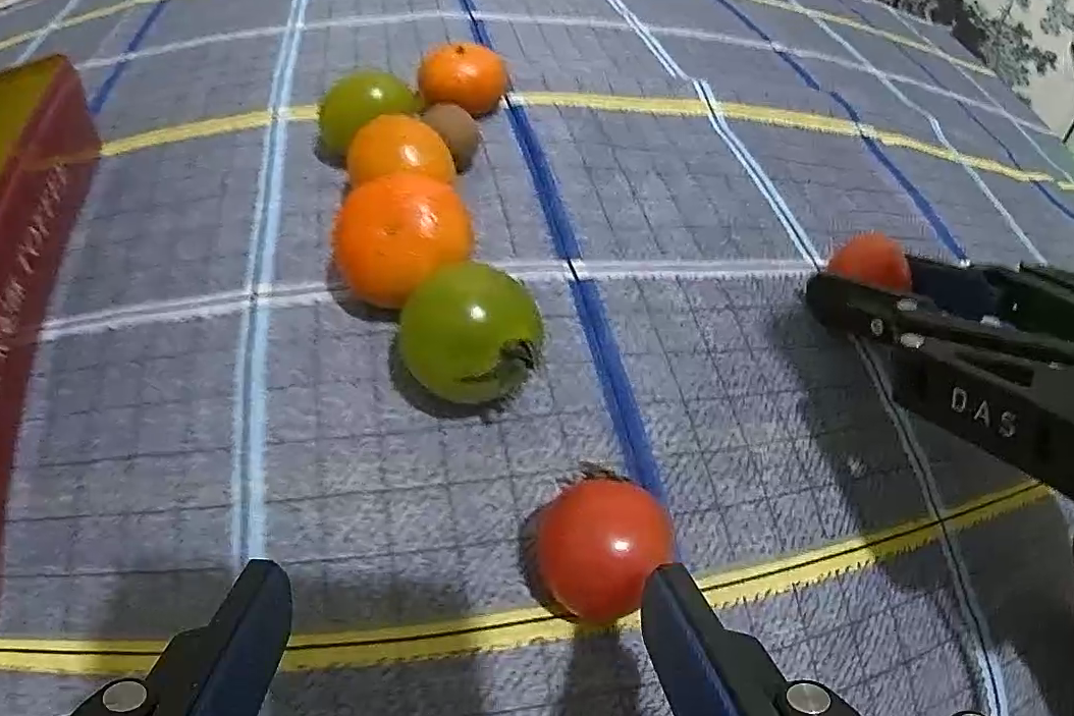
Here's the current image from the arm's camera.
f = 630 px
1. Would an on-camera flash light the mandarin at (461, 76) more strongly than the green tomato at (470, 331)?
no
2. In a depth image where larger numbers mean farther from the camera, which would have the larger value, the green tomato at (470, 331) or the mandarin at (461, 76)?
the mandarin
